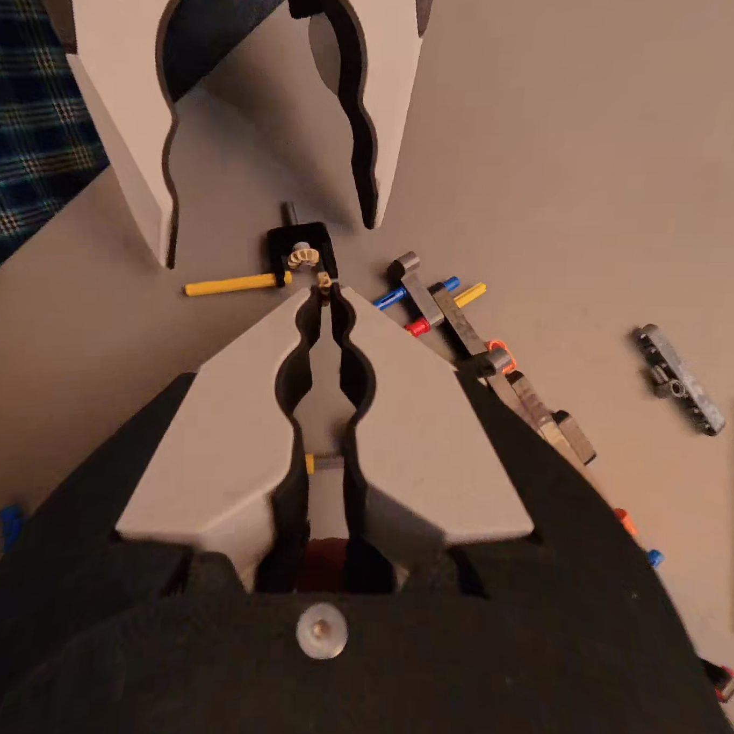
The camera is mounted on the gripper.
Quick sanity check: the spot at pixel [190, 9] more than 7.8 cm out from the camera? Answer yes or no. yes
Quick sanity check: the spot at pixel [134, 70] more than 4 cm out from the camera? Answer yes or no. yes
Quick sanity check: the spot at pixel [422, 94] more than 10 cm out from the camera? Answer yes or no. yes
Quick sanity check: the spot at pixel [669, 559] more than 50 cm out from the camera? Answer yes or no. no
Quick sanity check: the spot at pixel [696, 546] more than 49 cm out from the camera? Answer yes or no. no
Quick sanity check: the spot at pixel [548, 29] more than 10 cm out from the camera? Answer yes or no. yes
